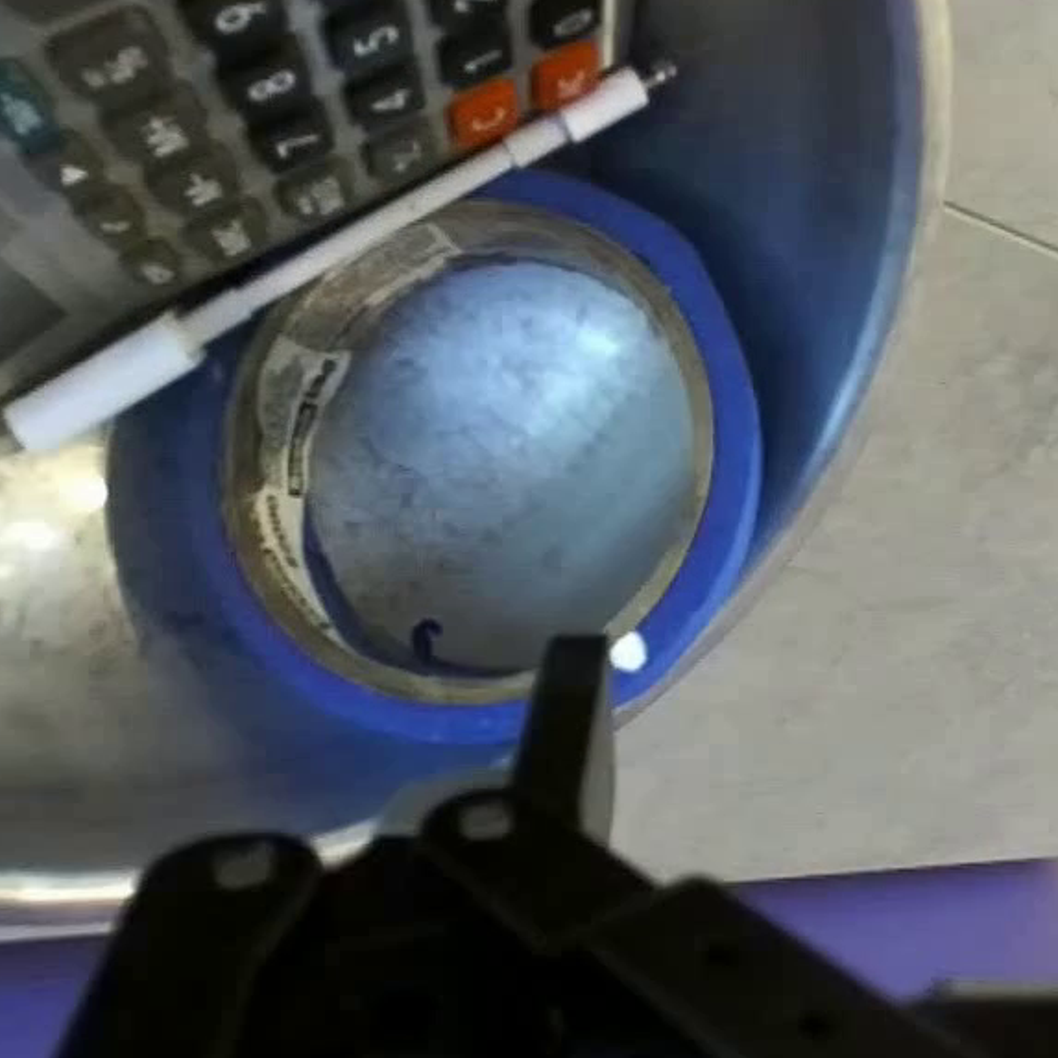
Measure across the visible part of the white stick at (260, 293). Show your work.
True span ~ 11.4 cm
Opposite edges: (13, 438), (649, 66)
Span in pixels = sqrt((649 - 13)**2 + (438 - 66)**2) = 737 px
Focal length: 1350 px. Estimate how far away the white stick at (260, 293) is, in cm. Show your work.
Distance = focal length * true span / span in pixels = 1350 * 11.4 / 737 = 20.9 cm
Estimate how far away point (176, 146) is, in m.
0.17
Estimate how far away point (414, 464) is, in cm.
25.1
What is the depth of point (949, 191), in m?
0.32
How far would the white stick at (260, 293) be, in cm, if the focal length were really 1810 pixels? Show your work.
Distance = focal length * true span / span in pixels = 1810 * 11.4 / 737 = 28.0 cm
